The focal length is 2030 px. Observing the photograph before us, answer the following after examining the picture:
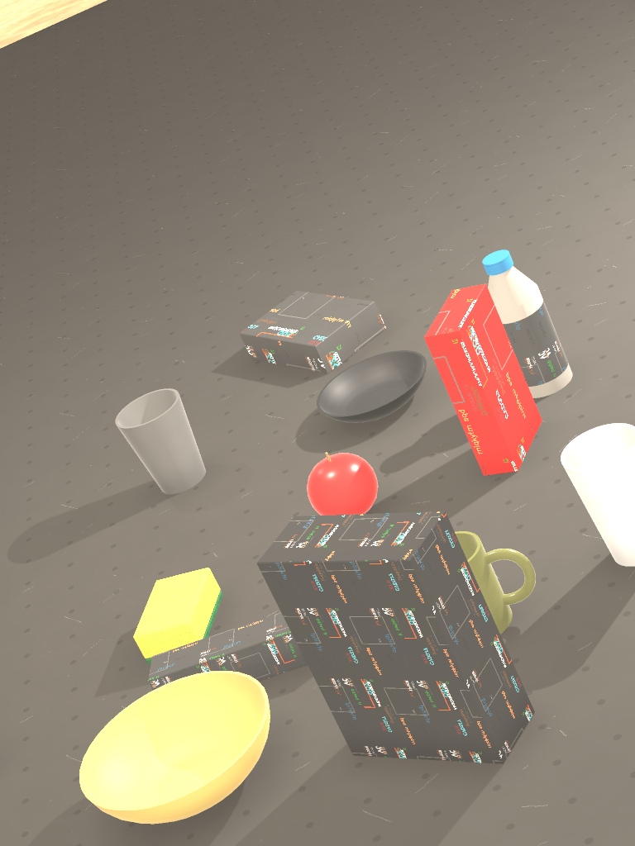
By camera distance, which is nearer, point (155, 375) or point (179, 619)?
point (179, 619)

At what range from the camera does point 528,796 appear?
161.0 centimetres

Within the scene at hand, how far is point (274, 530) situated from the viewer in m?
2.151

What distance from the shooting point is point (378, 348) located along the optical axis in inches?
95.95

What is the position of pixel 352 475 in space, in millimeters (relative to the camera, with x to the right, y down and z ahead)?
(36, 53, 2067)

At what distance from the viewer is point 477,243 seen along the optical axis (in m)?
2.587

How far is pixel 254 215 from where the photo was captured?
300.6cm

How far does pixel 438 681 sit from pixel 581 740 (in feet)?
0.415

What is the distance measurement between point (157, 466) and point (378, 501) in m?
0.307

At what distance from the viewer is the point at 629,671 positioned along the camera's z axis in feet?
5.566

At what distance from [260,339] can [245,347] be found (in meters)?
0.095

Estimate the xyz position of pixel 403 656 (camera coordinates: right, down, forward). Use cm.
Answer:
(7.0, 18.8, 163.8)

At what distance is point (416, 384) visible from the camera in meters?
2.247

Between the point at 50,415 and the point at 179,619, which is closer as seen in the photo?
the point at 179,619

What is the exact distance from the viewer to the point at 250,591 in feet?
6.762

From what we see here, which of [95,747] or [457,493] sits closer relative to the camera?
[95,747]

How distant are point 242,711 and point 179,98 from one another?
2.045m
